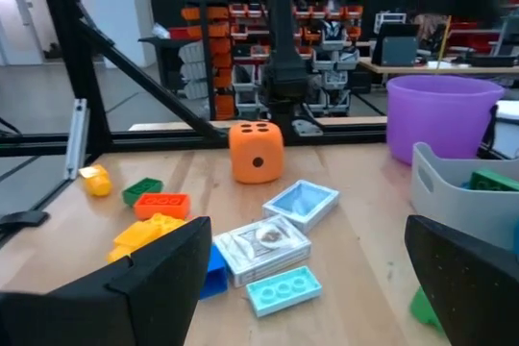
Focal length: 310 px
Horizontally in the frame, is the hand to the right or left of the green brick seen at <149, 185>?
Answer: right
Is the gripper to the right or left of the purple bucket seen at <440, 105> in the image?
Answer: left
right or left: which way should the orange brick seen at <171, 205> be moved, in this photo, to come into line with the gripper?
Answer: right
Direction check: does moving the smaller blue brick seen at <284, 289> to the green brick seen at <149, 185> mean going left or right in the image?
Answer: left
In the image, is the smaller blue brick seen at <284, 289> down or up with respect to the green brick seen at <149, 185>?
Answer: down
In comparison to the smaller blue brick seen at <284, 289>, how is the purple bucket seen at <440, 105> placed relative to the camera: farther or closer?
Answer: farther
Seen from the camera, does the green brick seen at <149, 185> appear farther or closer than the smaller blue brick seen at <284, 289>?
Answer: farther
